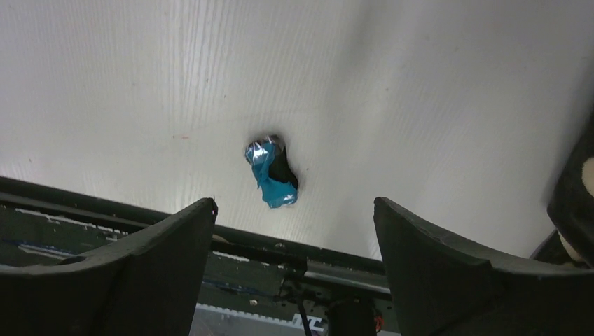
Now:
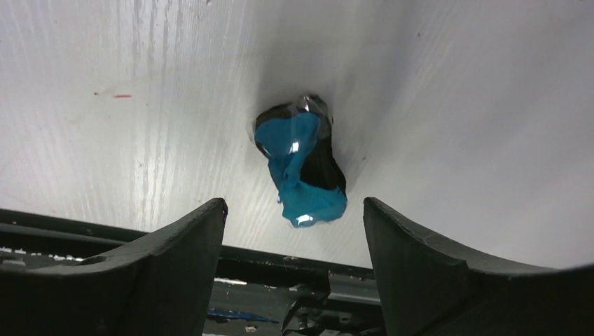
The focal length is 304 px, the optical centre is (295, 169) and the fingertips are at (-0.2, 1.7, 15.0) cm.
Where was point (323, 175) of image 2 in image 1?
[281, 174]
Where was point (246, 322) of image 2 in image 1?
[250, 295]
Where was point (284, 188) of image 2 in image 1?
[259, 181]
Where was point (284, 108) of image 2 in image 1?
[258, 141]
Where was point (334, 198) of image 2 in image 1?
[288, 188]
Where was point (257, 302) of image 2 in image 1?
[257, 277]
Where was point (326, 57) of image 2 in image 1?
[277, 117]
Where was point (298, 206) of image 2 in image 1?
[270, 193]
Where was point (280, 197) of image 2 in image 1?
[258, 186]
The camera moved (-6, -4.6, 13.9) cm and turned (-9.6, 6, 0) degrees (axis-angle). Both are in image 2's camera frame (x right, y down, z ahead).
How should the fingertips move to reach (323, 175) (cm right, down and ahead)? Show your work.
Match in image 1: (281, 174)
Lens distortion: small
Corrected for the turn = (281, 174) rotated by (9.6, -6, 0) degrees = (248, 122)
Parallax in x = 248 - 323 = -75 px
Pixels from centre = 248 - 295 = -47 px
Depth = (focal length · move right - pixels from centre · move ahead) / parallax = (304 · (-6) - (-47) · 13.9) / (-75) = (-1824 - (-653.3)) / (-75) = -1170.7 / (-75) = 15.6 cm
Right of the camera = (x - centre x) · depth / focal length = (323 - 295) · 15.6 / 304 = 1.4 cm
Down from the camera = (y - centre y) · depth / focal length = (175 - 169) · 15.6 / 304 = 0.3 cm
From the fingertips = (right, down, depth) - fingertips = (1.4, 0.3, 15.6) - (-0.2, 1.7, 15.0) = (1.6, -1.4, 0.6) cm
Between the fingers? maybe
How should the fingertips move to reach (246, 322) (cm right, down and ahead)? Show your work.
Match in image 1: (250, 295)
Lens distortion: small
Corrected for the turn = (250, 295) rotated by (9.6, -6, 0) degrees = (220, 241)
Parallax in y = 241 - 322 = -81 px
Pixels from centre = 241 - 169 = 72 px
Depth = (focal length · move down - pixels from centre · move ahead) / parallax = (304 · (-4.6) - 72 · 13.9) / (-81) = (-1398.4 - 1000.8) / (-81) = -2399.2 / (-81) = 29.6 cm
Right of the camera ≈ -4.8 cm
Down from the camera ≈ 15.1 cm
From the fingertips = (right, down, depth) - fingertips = (-4.8, 15.1, 29.6) - (-0.2, 1.7, 15.0) = (-4.6, 13.4, 14.6) cm
Between the fingers? no
